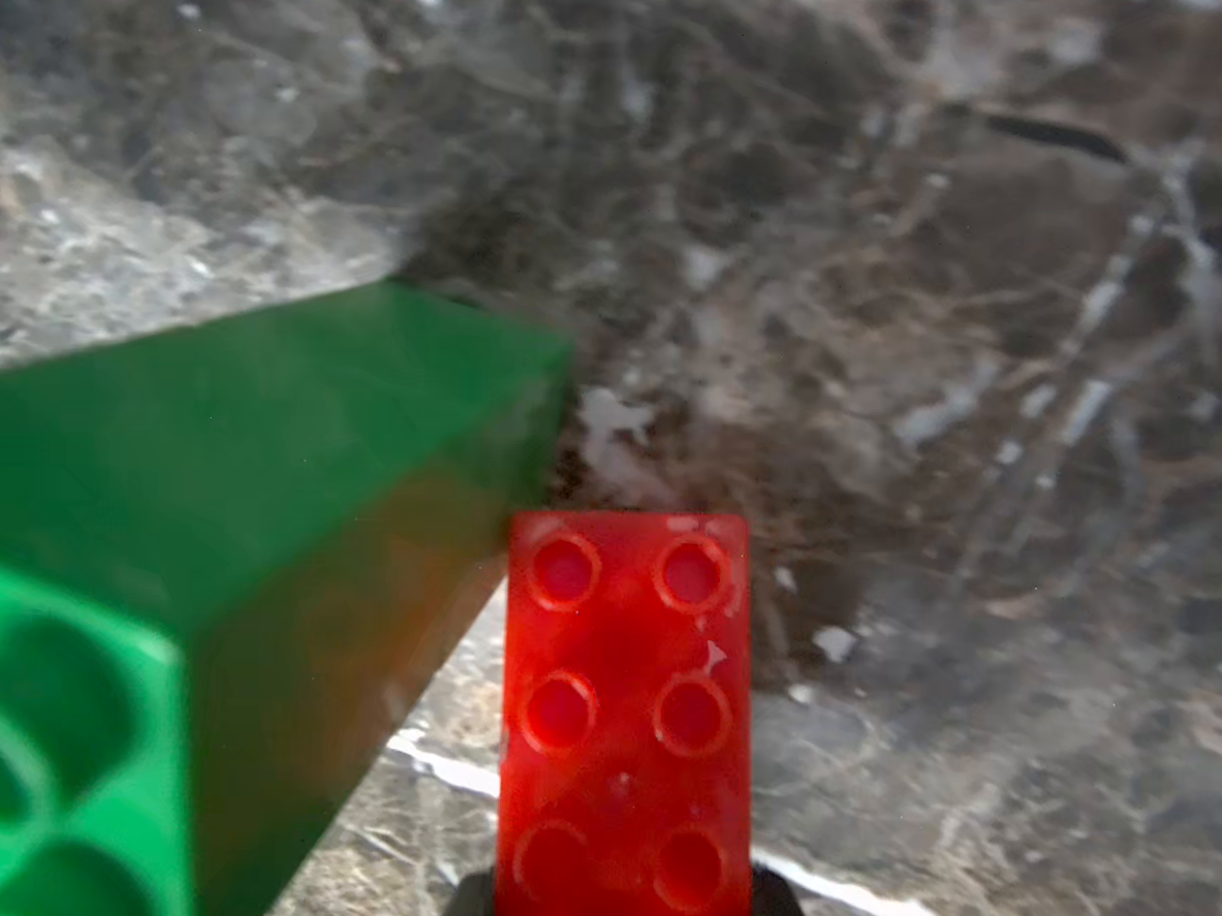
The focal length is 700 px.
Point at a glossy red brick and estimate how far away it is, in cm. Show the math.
Pixel: (626, 881)
Endpoints: (500, 796), (749, 796)
Size in the image = 749 − 500 = 249 px
Physical size ≈ 2.9 cm
Depth = focal length × physical size ÷ size in the image = 700 × 2.9 ÷ 249 = 8.2 cm
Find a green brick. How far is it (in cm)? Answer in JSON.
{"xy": [233, 498], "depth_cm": 5.3}
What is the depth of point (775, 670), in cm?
11.6
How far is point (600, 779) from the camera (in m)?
0.08
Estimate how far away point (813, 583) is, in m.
0.11
